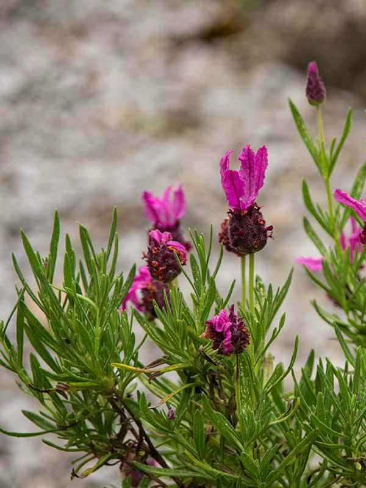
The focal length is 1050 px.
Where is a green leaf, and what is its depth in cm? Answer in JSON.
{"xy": [168, 471], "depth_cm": 41.1}
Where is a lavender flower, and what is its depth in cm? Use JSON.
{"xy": [244, 203], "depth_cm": 41.3}
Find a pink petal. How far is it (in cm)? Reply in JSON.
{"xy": [248, 175], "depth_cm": 40.7}
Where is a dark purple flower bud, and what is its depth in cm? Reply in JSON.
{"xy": [164, 256], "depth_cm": 42.6}
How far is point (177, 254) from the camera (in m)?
0.434
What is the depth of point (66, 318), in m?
0.414
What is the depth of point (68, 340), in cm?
41.8
